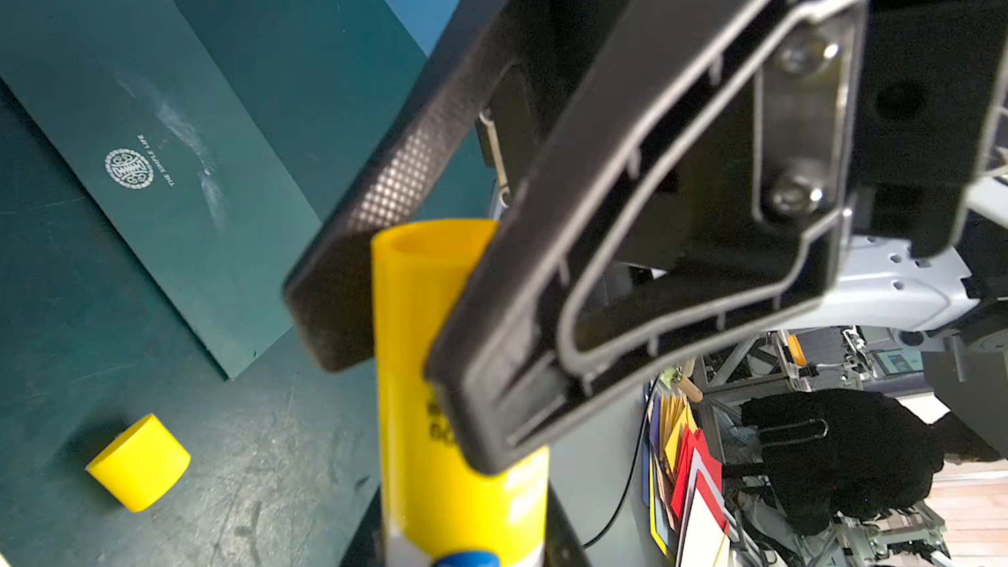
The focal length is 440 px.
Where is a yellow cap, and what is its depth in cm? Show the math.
Location: (140, 465)
Edge pixels: (115, 437), (167, 491)
Size in pixels = sqrt((167 - 115)^2 + (491 - 437)^2) = 75 px
Real size ≈ 2.8 cm
Depth = focal length * real size / size in pixels = 440 * 2.8 / 75 = 16.4 cm
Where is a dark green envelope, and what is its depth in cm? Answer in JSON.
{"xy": [83, 34], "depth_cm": 22.4}
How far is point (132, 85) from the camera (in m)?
0.235
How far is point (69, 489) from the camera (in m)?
0.167
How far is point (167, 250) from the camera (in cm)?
22.0
